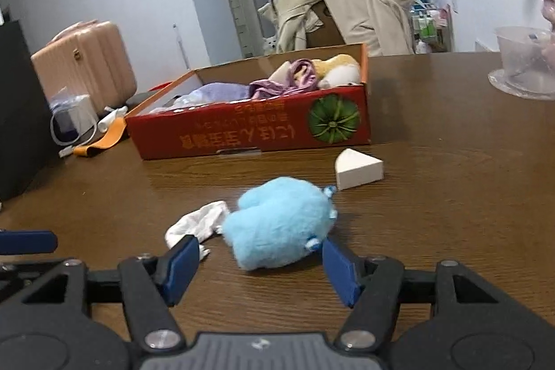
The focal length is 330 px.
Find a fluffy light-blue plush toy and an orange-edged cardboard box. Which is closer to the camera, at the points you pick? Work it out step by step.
Fluffy light-blue plush toy: at (282, 221), depth ≈ 22.7 cm
Orange-edged cardboard box: at (319, 118), depth ≈ 35.2 cm
Depths: 22.7 < 35.2
Closer to the camera: fluffy light-blue plush toy
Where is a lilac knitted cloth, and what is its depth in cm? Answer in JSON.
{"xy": [264, 88], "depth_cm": 48.6}
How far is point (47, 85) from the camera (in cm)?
71.5
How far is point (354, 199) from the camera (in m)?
0.28
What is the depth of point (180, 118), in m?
0.40
